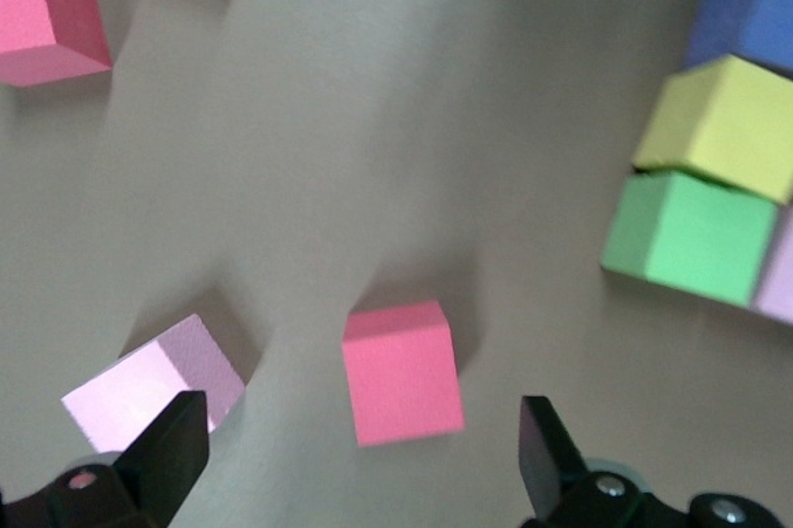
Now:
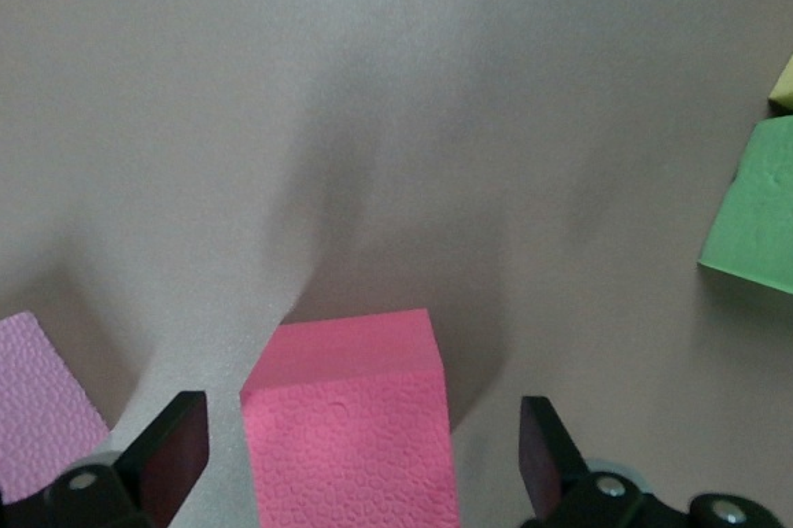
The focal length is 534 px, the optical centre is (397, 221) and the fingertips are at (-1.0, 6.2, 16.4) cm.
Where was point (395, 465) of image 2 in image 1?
[426, 381]
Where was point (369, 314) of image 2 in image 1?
[402, 305]
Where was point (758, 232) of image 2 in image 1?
[628, 245]
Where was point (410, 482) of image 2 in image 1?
[434, 389]
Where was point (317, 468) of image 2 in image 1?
[384, 381]
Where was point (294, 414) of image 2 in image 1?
[371, 353]
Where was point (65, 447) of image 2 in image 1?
[220, 397]
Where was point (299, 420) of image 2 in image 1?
[373, 356]
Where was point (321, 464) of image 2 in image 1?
[386, 379]
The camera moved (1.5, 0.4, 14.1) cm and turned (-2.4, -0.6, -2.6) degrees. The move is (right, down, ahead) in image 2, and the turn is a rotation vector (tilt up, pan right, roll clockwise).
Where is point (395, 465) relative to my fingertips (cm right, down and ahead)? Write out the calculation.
In image 1: (426, 381)
Lens distortion: small
With the camera's turn undone = (426, 381) rotated by (2.4, 0.6, 2.6) degrees = (425, 358)
Parallax in y = 358 - 465 = -107 px
Pixels from centre = 358 - 221 = 137 px
Depth = (focal length * move down - pixels from centre * move ahead) / parallax = (534 * 0.4 - 137 * 14.1) / (-107) = (213.6 - 1931.7) / (-107) = -1718.1 / (-107) = 16.1 cm
Right of the camera = (x - centre x) * depth / focal length = (395 - 397) * 16.1 / 534 = -0.1 cm
Down from the camera = (y - centre y) * depth / focal length = (465 - 221) * 16.1 / 534 = 7.4 cm
From the fingertips = (right, down, depth) - fingertips = (-0.1, 7.4, 16.1) - (-1.0, 6.2, 16.4) = (0.9, 1.2, -0.3) cm
Between the fingers? maybe
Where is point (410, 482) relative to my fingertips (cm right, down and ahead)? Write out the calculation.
In image 1: (434, 389)
Lens distortion: small
With the camera's turn undone = (434, 389) rotated by (2.4, 0.6, 2.6) degrees = (432, 366)
Parallax in y = 366 - 482 = -116 px
Pixels from centre = 366 - 221 = 145 px
Depth = (focal length * move down - pixels from centre * move ahead) / parallax = (534 * 0.4 - 145 * 14.1) / (-116) = (213.6 - 2044.5) / (-116) = -1830.9 / (-116) = 15.8 cm
Right of the camera = (x - centre x) * depth / focal length = (410 - 397) * 15.8 / 534 = 0.4 cm
Down from the camera = (y - centre y) * depth / focal length = (482 - 221) * 15.8 / 534 = 7.7 cm
From the fingertips = (right, down, depth) - fingertips = (0.4, 7.7, 15.8) - (-1.0, 6.2, 16.4) = (1.4, 1.5, -0.6) cm
Between the fingers? maybe
